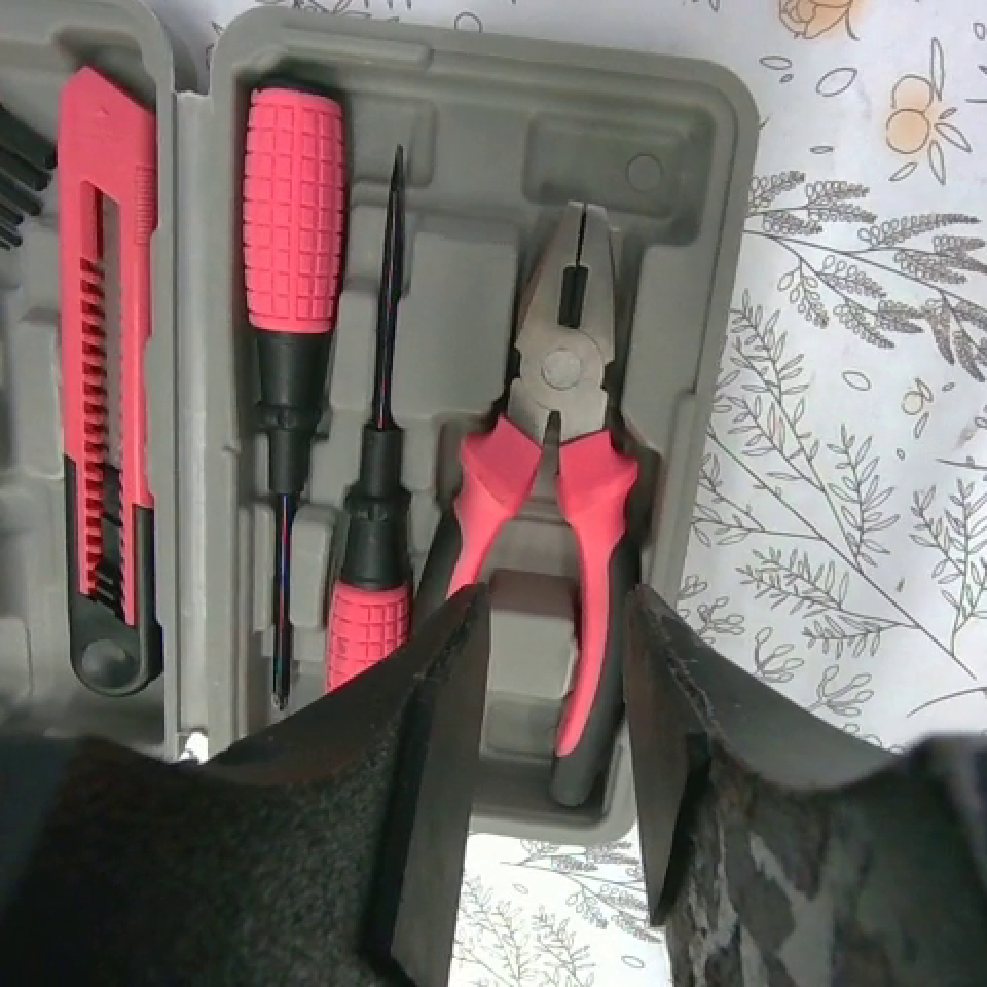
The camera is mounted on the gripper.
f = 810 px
[request] To have a horizontal scan of the image reach the thicker pink-red-handled screwdriver at (x=293, y=190) before the pliers at (x=566, y=323), should it begin at the left or right edge?
(a) right
(b) left
[reply] (b)
[request] Which sits closer to the frame's left border: the thicker pink-red-handled screwdriver at (x=293, y=190) or the pliers at (x=566, y=323)?
(a) the thicker pink-red-handled screwdriver
(b) the pliers
[reply] (a)
